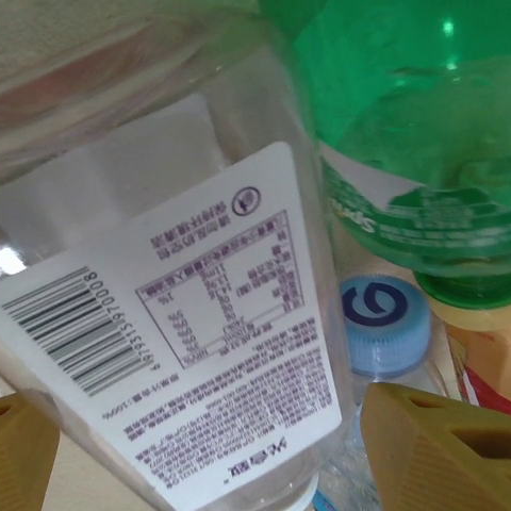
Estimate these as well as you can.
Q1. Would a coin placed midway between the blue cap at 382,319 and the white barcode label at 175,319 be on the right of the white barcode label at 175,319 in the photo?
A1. yes

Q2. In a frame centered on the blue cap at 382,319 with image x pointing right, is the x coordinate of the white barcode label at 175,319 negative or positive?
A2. negative

